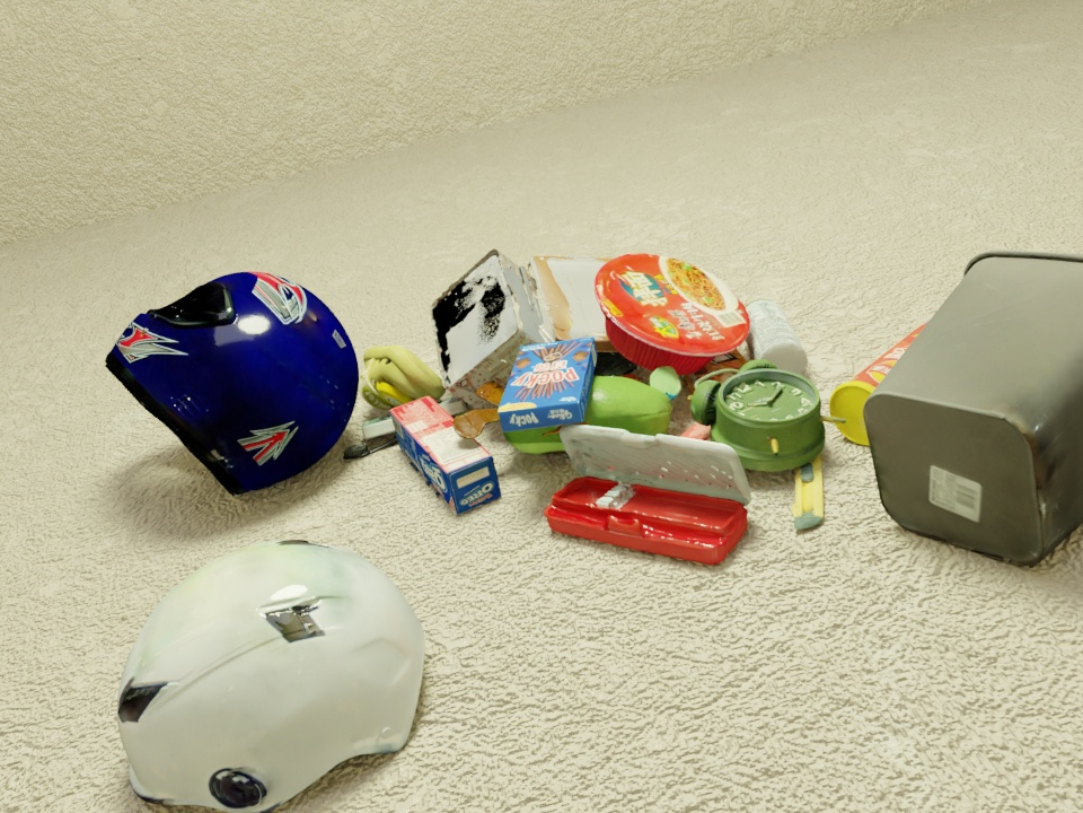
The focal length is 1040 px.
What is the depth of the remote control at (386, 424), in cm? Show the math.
Edges: (360, 430), (461, 401)
True size parallel to the image plane ~ 13.2 cm
Apparent size = sqrt((461 - 360)**2 + (430 - 401)**2) = 105 px
Depth = focal length * true size / apparent size = 1040 * 13.2 / 105 = 130.7 cm
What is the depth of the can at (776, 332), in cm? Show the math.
Edges: (764, 299), (784, 369)
True size parallel to the image plane ~ 8.8 cm
Apparent size = sqrt((784 - 764)**2 + (369 - 299)**2) = 73 px
Depth = focal length * true size / apparent size = 1040 * 8.8 / 73 = 125.4 cm
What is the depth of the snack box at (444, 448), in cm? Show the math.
Edges: (404, 404), (488, 503)
True size parallel to the image plane ~ 14.7 cm
Apparent size = sqrt((488 - 404)**2 + (503 - 404)**2) = 130 px
Depth = focal length * true size / apparent size = 1040 * 14.7 / 130 = 117.6 cm
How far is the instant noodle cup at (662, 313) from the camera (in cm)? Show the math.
Edges: (602, 313), (748, 313)
True size parallel to the image plane ~ 17.3 cm
Apparent size = 748 - 602 = 146 px
Depth = focal length * true size / apparent size = 1040 * 17.3 / 146 = 123.2 cm
